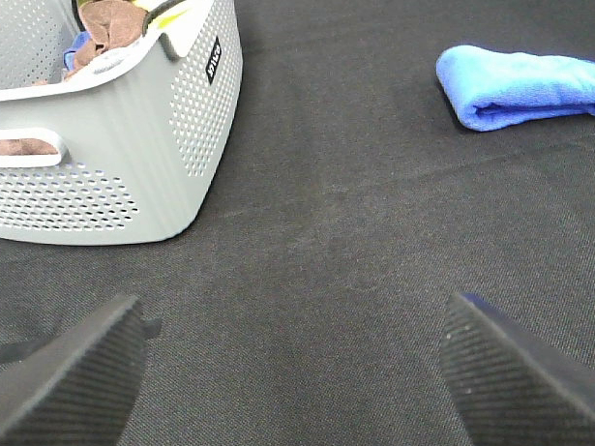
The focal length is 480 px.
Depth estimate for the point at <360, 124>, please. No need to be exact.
0.54 m
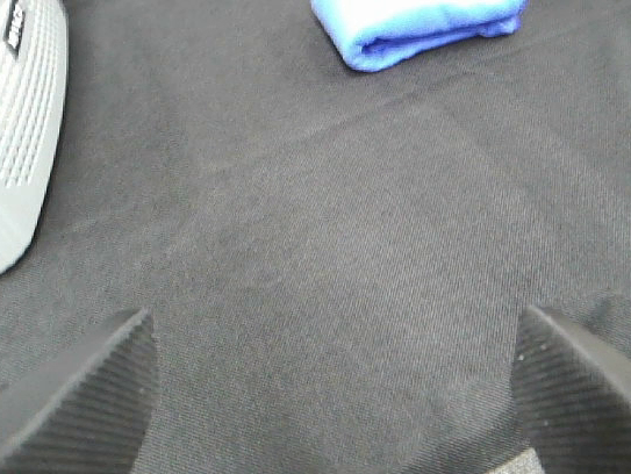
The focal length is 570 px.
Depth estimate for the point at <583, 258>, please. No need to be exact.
0.40 m
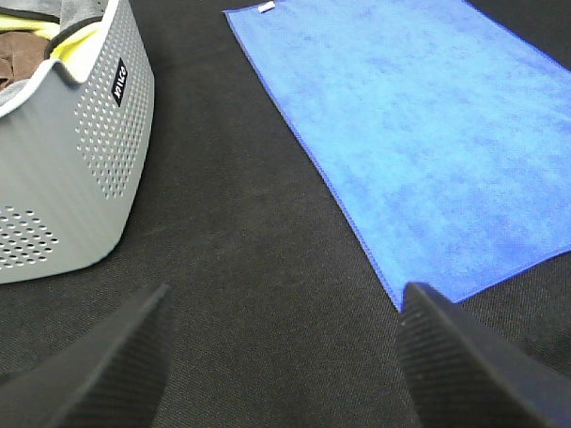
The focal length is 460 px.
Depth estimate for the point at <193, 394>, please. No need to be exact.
0.36 m
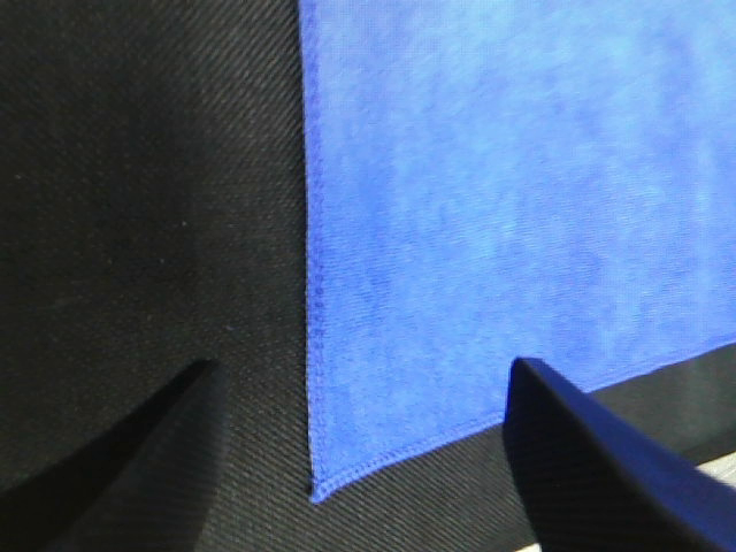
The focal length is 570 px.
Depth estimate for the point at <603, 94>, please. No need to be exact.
0.23 m
